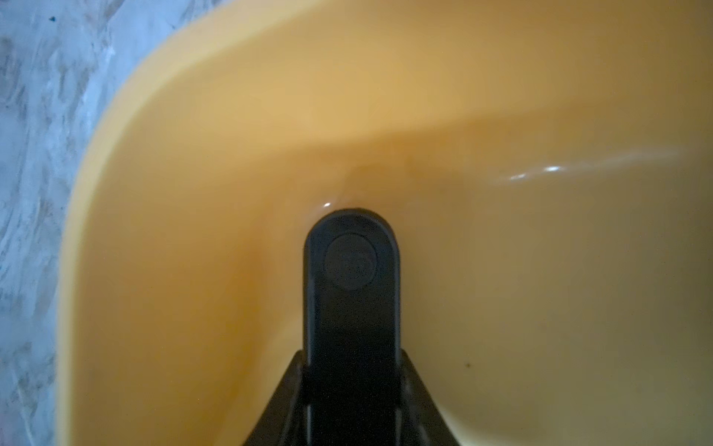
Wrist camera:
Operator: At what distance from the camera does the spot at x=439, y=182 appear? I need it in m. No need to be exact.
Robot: About 0.08 meters from the camera.
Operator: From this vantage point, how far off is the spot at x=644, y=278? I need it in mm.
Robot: Somewhere near 70 millimeters.
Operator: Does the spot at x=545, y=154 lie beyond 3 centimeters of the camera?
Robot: yes
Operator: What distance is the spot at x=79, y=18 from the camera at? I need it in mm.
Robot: About 205 millimeters.
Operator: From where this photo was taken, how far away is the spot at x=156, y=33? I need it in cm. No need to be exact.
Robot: 17 centimeters, roughly.
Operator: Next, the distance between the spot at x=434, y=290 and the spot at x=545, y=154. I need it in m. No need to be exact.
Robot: Straight line: 0.05 meters.
